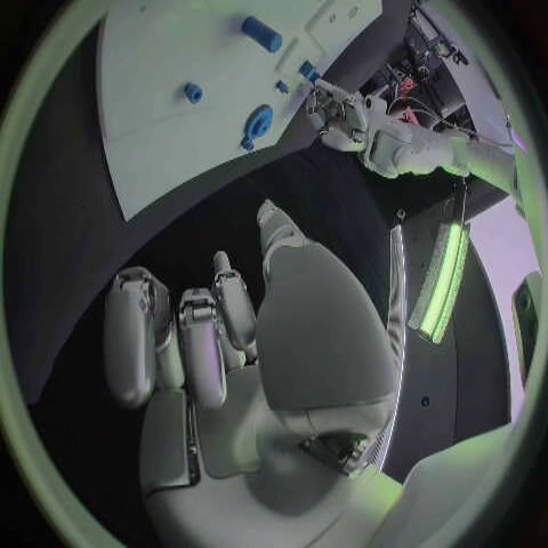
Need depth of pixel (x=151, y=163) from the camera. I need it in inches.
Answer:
5.1 in
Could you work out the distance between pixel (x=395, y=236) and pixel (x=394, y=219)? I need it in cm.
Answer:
34.5 cm
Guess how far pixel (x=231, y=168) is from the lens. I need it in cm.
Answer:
32.7 cm
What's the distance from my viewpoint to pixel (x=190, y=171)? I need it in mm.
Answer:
207 mm
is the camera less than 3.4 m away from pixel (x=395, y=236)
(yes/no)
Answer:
yes
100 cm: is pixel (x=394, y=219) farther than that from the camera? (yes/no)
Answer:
yes
